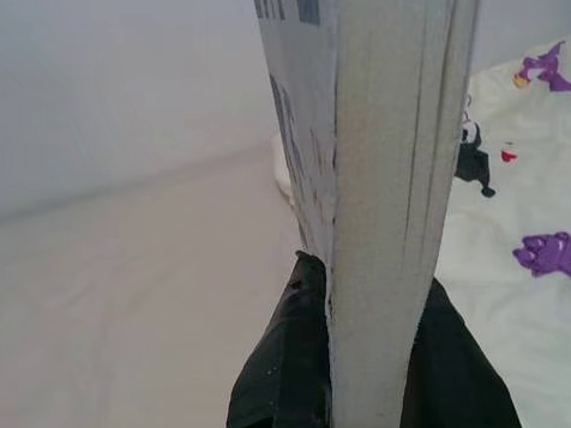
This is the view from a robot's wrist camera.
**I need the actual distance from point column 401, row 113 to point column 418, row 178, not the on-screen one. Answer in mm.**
8 millimetres

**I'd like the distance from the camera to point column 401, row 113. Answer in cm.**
6.0 centimetres

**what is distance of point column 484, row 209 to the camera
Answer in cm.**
62.4 centimetres

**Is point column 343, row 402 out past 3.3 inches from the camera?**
no

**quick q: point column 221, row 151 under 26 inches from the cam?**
no

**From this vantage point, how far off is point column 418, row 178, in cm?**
6.1 centimetres

